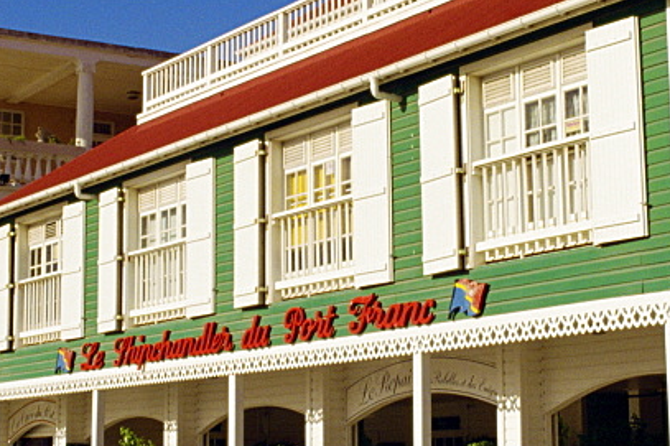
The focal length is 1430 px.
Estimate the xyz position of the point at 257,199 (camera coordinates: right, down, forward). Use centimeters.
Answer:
(-107, -32, 1976)

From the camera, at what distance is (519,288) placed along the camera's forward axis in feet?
51.5

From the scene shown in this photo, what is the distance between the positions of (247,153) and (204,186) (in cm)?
124

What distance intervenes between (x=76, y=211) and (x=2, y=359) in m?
3.81

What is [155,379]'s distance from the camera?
21650mm

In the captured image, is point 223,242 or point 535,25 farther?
point 223,242

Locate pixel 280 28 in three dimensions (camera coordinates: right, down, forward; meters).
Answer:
(-0.88, -3.14, 23.15)

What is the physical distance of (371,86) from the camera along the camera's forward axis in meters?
17.6

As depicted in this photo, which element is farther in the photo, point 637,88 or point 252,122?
point 252,122

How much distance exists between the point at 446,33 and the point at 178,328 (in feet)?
22.4

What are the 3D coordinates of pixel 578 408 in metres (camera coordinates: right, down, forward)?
(3.26, 2.49, 19.35)

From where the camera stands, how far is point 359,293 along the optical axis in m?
18.0

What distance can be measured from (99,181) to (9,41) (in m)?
8.92

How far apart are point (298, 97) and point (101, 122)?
61.2 ft

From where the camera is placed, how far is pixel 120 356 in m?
22.5

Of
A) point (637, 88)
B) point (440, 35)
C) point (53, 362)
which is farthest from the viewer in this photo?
point (53, 362)

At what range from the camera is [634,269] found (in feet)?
47.1

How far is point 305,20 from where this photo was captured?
22.6 metres

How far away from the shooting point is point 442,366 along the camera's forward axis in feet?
59.2

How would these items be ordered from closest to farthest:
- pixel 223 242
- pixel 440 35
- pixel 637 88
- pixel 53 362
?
pixel 637 88 → pixel 440 35 → pixel 223 242 → pixel 53 362

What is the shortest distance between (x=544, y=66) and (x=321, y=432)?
253 inches

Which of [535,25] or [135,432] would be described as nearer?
[535,25]

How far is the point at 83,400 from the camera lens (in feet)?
83.7
